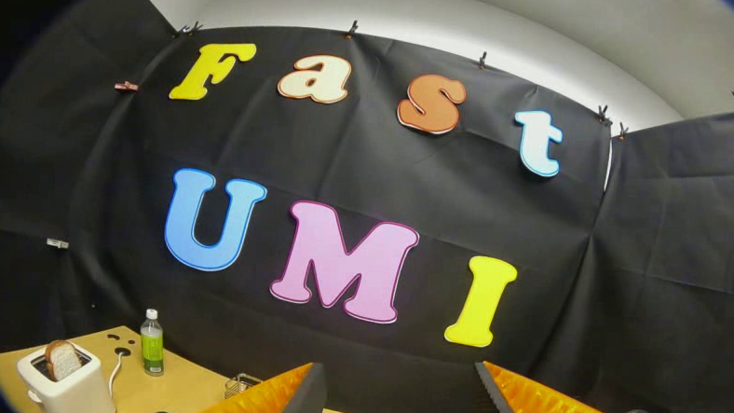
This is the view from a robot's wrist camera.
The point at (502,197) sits 0.846 m from the camera.
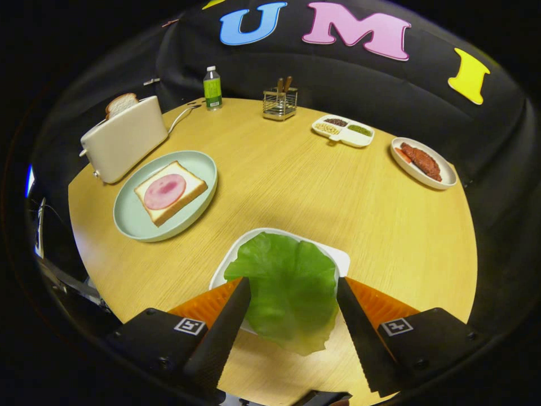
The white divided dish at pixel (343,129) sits 0.415 m from the camera.
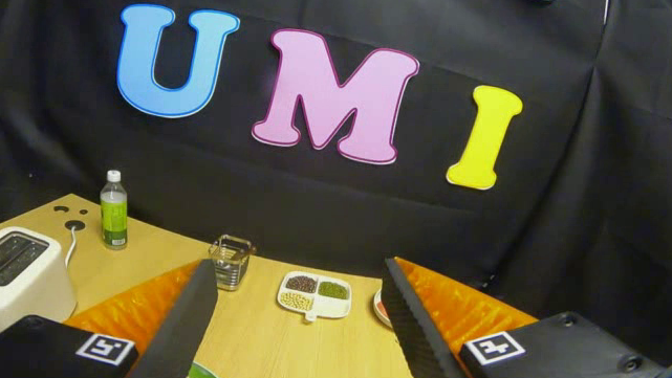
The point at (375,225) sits 0.882 m from the camera.
